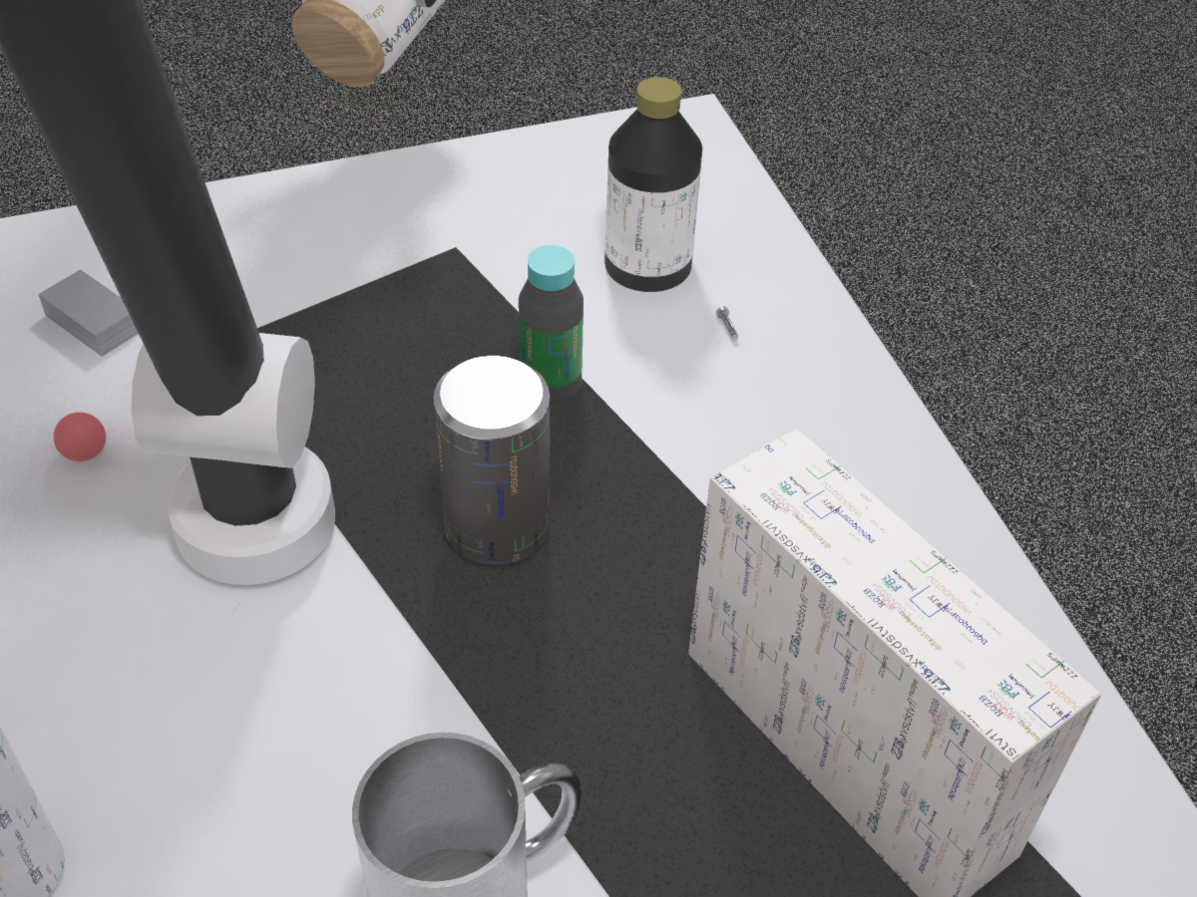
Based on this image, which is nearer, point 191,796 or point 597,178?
point 191,796

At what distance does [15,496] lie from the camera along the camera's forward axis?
0.926 metres

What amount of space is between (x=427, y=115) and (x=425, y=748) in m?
1.945

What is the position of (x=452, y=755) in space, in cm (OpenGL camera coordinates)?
(-7.0, -14.7, -69.6)

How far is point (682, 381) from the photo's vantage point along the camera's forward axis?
1012 mm

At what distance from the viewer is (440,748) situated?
0.691 meters

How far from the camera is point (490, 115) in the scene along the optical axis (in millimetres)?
2490

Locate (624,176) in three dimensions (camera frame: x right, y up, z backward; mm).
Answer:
(18, 188, -1007)

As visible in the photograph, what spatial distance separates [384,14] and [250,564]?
1.383ft

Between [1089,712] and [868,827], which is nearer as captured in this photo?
[1089,712]

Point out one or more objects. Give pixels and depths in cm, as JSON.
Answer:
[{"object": "bottle", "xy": [652, 191], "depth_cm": 100.7}]

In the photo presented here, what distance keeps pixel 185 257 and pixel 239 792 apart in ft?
0.973

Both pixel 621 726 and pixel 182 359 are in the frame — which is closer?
pixel 182 359

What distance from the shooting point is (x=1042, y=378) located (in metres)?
2.085

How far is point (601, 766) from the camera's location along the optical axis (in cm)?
80.3

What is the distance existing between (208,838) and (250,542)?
17.5cm

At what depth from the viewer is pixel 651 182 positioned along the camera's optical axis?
1.001 meters

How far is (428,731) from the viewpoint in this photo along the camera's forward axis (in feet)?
2.682
